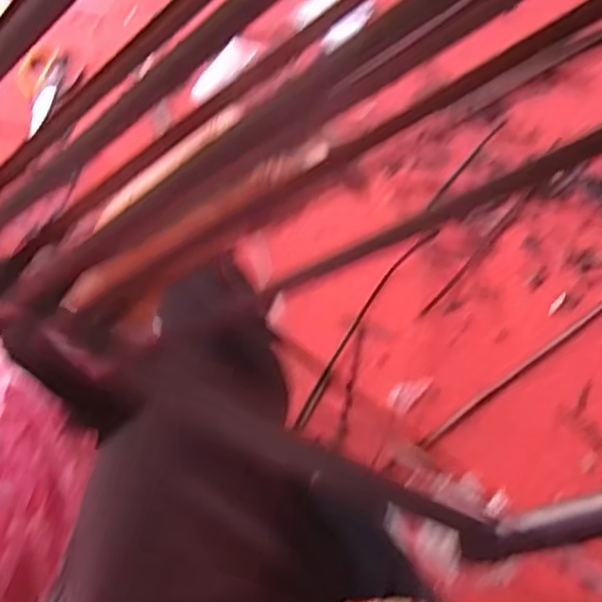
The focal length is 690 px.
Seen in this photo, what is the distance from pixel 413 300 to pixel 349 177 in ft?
0.730

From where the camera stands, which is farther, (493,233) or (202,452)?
(493,233)

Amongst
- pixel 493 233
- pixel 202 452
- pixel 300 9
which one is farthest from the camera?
pixel 300 9

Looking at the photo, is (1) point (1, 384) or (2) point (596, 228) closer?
(1) point (1, 384)

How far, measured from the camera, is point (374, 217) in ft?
3.641

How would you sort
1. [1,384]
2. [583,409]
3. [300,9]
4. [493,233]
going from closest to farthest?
[1,384] → [583,409] → [493,233] → [300,9]

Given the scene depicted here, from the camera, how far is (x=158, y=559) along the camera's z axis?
493mm

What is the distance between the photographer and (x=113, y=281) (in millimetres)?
385

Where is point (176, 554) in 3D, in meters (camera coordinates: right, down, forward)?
(-0.086, 0.174, 0.495)

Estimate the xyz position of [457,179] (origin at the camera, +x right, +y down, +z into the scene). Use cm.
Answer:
(26.0, -20.3, 114.6)

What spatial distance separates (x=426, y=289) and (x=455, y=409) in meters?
0.184

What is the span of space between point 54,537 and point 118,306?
5.19 inches

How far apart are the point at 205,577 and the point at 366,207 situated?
716 millimetres

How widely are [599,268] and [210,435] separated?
794 millimetres

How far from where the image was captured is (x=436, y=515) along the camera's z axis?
1.611ft

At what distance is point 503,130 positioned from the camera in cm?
117.6

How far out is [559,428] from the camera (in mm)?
978

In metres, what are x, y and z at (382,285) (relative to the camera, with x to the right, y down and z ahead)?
(0.122, -0.025, 1.041)

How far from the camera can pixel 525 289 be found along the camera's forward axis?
3.478 ft

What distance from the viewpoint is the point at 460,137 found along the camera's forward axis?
1.157m

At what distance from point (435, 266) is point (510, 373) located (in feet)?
0.618

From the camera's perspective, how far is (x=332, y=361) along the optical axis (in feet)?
3.236

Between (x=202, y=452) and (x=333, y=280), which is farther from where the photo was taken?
(x=333, y=280)
